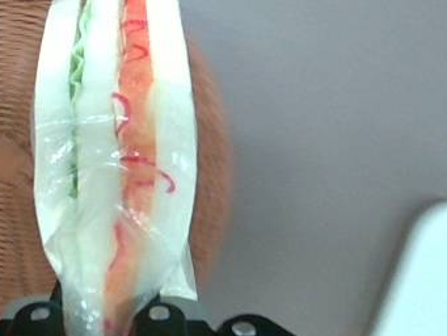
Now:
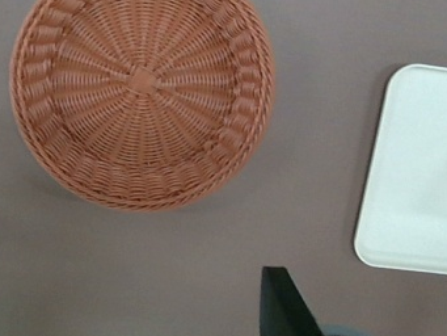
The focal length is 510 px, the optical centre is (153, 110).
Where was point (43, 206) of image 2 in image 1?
out of view
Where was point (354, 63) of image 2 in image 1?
[363, 185]
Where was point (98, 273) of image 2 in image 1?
out of view
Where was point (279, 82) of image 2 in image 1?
[237, 195]
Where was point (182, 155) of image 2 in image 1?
hidden
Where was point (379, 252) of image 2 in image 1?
out of view
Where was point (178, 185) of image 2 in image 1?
out of view
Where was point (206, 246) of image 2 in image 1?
out of view
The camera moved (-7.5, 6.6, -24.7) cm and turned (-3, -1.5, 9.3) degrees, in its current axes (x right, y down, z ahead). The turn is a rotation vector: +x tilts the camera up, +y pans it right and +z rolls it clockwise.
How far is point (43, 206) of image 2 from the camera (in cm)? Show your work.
In image 1: out of view, so can't triangulate
Estimated depth ≈ 64.2 cm
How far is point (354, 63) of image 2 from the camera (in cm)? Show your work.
In image 1: (363, 185)
Lens distortion: small
Corrected for the turn = (363, 185) rotated by (3, 1.5, -9.3) degrees = (385, 123)
Parallax in y = 123 − 63 = 60 px
Pixels from centre = 123 − 110 = 13 px
Depth = (focal length × move down − pixels from centre × move ahead) / parallax = (510 × 6.6 − 13 × (-24.7)) / 60 = (3366 − (-321.1)) / 60 = 3687.1 / 60 = 61.5 cm
